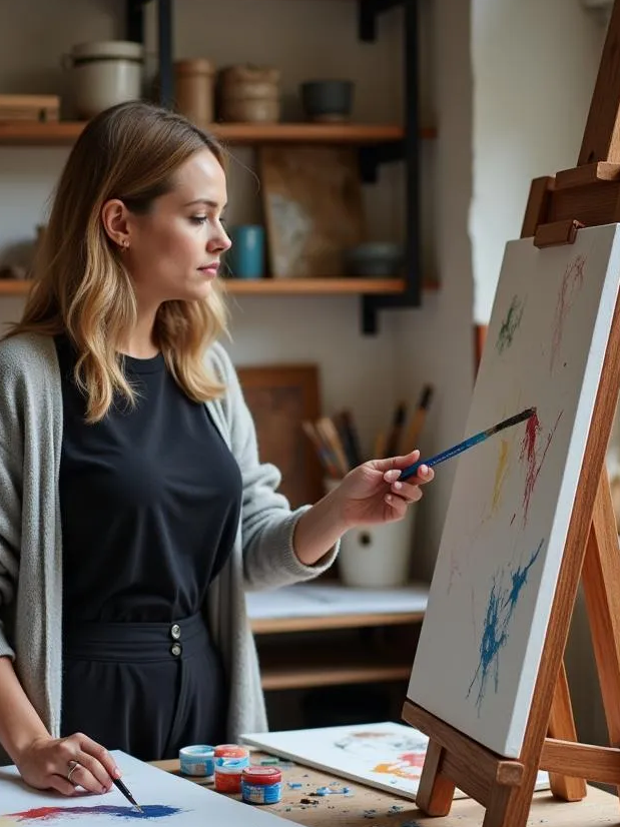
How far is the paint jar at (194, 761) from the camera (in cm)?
189.4
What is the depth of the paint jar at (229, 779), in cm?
182.8
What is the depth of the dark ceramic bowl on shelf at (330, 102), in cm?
356.8
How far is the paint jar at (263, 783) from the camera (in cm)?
176.7
